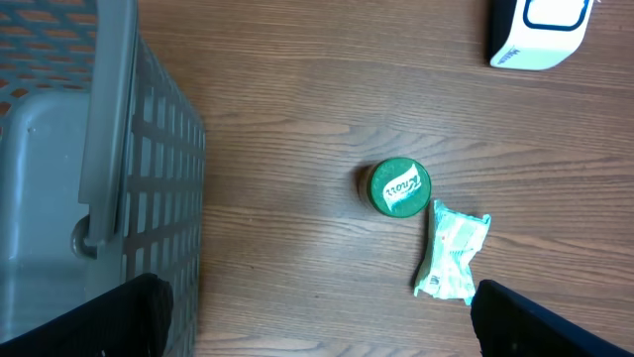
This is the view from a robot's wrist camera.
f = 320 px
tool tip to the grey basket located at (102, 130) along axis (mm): 72
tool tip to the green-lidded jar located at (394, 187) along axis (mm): 227
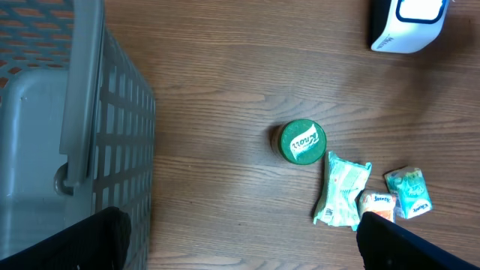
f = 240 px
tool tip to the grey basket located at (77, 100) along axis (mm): 72
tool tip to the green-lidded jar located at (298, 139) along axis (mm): 229
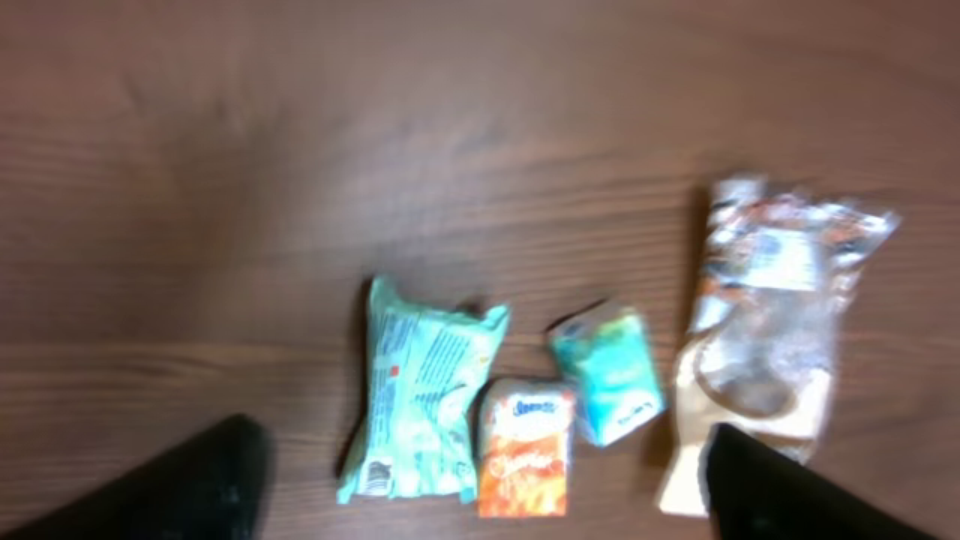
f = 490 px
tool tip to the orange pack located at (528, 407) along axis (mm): 141
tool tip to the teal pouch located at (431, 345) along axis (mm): 134
